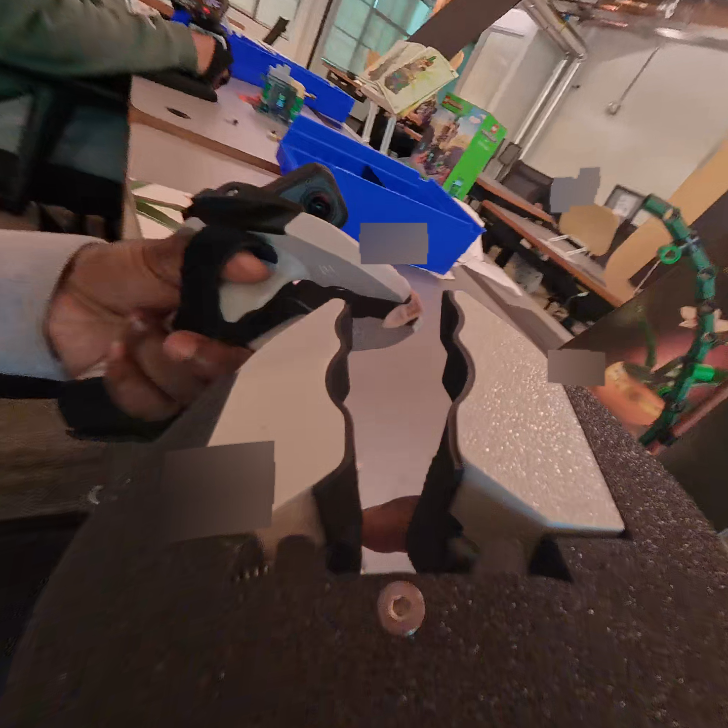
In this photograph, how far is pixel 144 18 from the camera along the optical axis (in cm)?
69.6

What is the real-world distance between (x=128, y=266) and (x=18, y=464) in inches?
36.28

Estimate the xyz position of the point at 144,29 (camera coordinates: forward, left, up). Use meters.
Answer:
(0.689, 0.371, 0.581)

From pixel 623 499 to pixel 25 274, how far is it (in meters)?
0.24

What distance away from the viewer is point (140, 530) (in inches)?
2.66

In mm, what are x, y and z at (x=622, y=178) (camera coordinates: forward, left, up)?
(4368, -3184, 2264)

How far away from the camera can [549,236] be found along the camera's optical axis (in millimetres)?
2400

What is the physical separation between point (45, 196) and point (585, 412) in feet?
3.54

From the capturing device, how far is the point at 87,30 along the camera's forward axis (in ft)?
2.07

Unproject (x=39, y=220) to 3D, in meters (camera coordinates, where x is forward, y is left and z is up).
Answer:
(0.972, 0.728, 0.334)

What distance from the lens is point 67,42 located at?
24.67 inches

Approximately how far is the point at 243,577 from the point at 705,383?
14.92 inches

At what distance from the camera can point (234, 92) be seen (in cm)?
102.6

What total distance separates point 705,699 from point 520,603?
2.0cm

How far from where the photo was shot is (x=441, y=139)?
3.312 feet

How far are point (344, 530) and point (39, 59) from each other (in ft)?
2.77

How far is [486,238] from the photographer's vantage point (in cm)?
264.3

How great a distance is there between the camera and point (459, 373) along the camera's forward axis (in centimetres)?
9.5
